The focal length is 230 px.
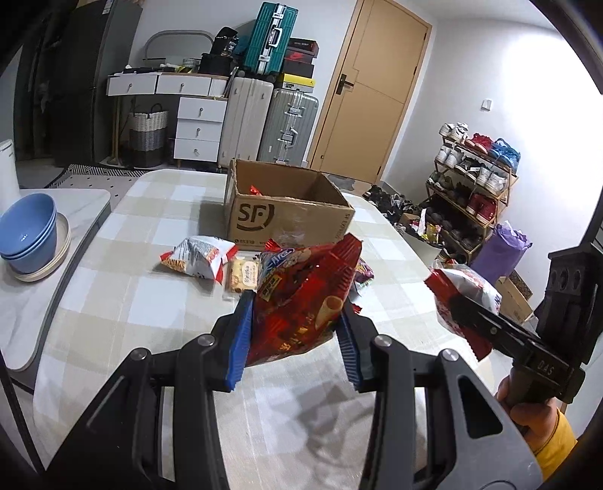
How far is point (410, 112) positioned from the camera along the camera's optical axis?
2323 mm

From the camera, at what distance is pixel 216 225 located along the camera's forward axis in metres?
0.428

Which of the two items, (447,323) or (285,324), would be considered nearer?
(285,324)

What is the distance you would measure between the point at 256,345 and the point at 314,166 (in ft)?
8.361

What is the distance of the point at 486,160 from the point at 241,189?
5.882ft

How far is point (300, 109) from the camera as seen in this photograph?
1.557 m

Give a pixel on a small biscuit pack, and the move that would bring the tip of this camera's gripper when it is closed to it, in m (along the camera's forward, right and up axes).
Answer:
[243,275], offset (0.196, -0.075, -0.020)

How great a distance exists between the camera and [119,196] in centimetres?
112.8

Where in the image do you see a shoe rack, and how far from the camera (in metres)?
[475,189], 1.380 metres

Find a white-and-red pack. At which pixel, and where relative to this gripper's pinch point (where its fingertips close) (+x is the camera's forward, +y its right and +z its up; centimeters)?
[200, 256], offset (17.1, -13.2, 0.8)

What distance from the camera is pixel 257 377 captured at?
223 millimetres

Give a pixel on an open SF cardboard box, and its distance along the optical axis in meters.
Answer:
(286, 211), 0.367 meters

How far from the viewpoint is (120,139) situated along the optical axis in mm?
1439

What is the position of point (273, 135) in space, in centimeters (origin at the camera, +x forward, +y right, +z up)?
(164.1, -17.0, 78.0)

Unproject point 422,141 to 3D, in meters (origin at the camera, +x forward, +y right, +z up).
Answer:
(2.186, 1.432, 1.084)

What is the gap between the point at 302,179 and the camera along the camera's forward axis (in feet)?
1.674

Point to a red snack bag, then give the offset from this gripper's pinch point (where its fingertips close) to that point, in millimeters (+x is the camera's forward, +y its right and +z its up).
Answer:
[302,294], offset (-30, 3, 10)

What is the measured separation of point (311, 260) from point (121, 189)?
5.305 ft

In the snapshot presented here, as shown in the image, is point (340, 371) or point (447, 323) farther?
point (340, 371)

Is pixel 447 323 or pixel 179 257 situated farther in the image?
pixel 179 257

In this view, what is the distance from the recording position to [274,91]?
4.874 ft

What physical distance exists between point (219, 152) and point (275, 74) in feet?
2.467

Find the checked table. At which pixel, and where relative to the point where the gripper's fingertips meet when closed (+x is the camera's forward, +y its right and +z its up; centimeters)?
(113, 294), offset (10.8, -24.9, -4.3)
